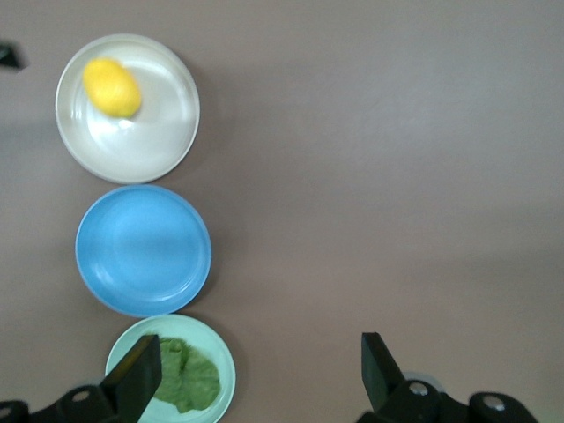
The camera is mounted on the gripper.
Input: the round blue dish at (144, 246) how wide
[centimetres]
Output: approximately 19.4cm
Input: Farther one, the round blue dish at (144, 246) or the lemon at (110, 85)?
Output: the round blue dish
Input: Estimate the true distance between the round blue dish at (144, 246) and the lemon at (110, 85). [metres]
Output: approximately 0.224m
